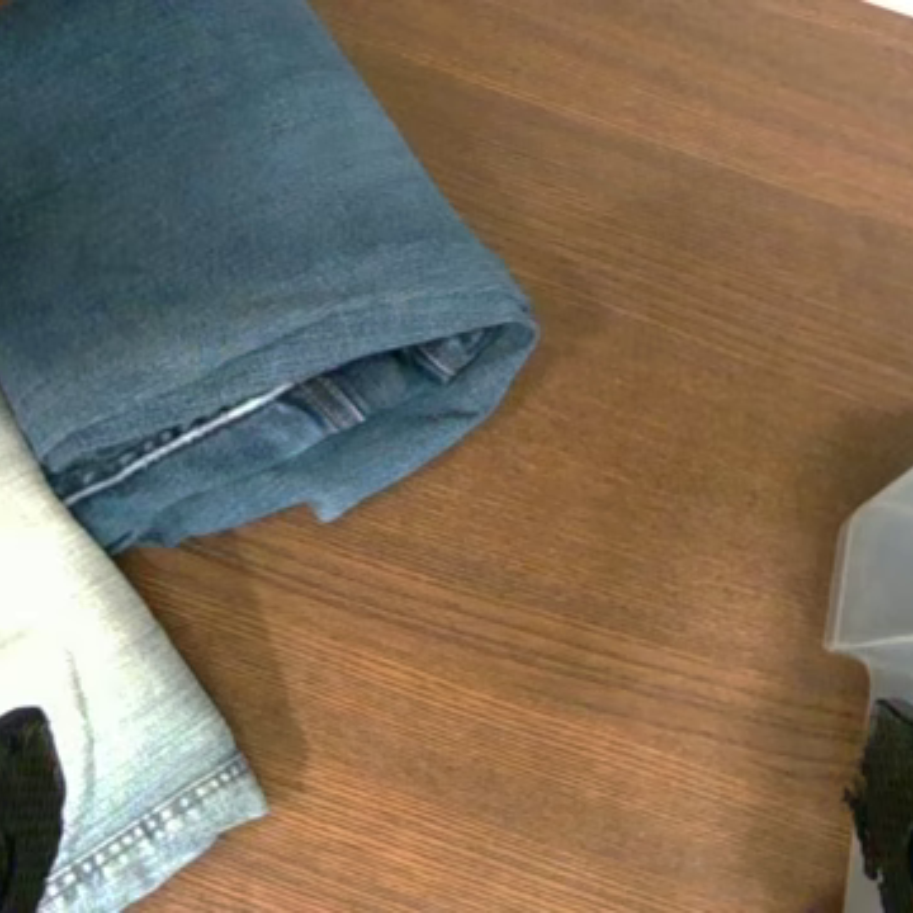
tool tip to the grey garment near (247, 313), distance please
around 230 mm
